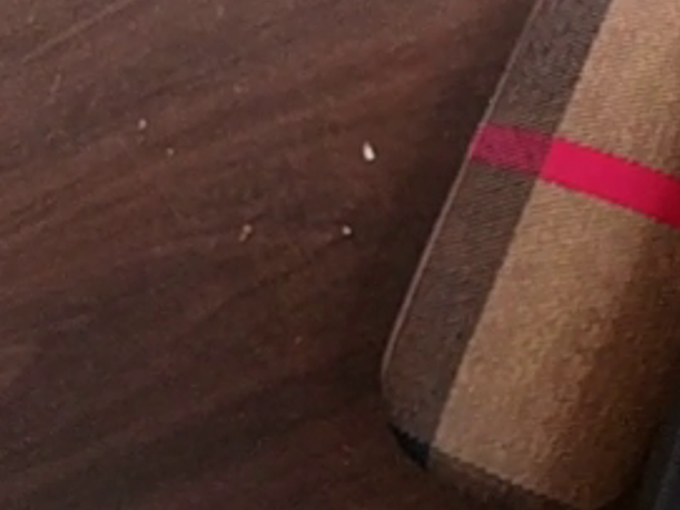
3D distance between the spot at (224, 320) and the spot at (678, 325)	12.0cm
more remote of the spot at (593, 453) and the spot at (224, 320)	the spot at (224, 320)
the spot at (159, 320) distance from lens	23.1cm
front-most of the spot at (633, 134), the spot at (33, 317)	the spot at (633, 134)
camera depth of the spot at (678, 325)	15.3cm
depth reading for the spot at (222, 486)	21.5cm
